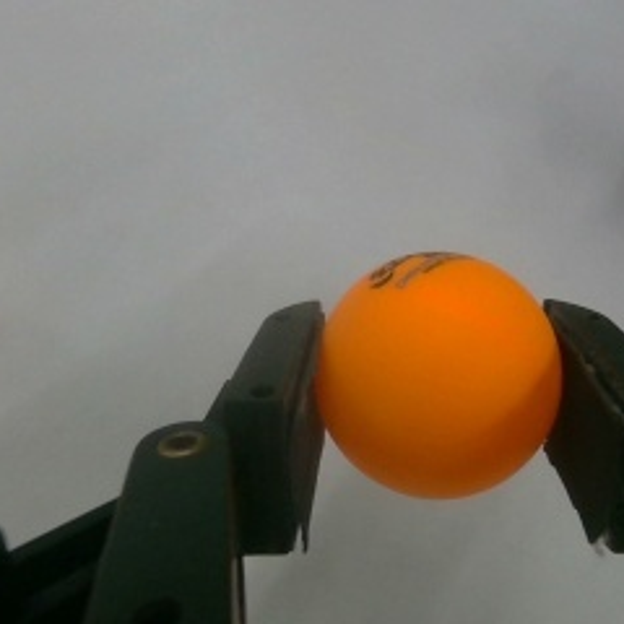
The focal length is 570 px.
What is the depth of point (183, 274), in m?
0.181
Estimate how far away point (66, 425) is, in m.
0.148
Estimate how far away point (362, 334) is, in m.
0.075
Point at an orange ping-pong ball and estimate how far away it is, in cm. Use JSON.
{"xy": [440, 354], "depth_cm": 7.1}
